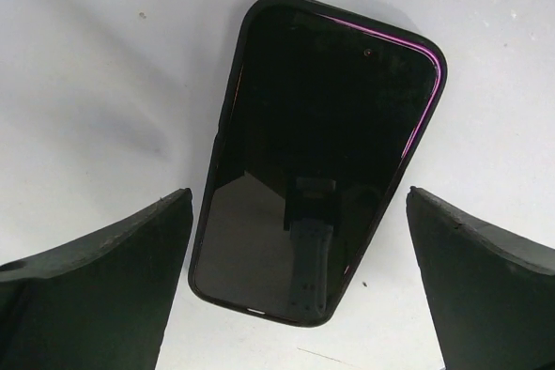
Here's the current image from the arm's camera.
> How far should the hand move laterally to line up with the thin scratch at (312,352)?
Close to 0.8 cm right.
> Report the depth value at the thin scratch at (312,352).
The camera is 21.1 cm from the thin scratch at (312,352).
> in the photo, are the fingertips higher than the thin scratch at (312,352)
Yes.
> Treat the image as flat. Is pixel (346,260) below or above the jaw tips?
Pixel (346,260) appears below the jaw tips in the image.
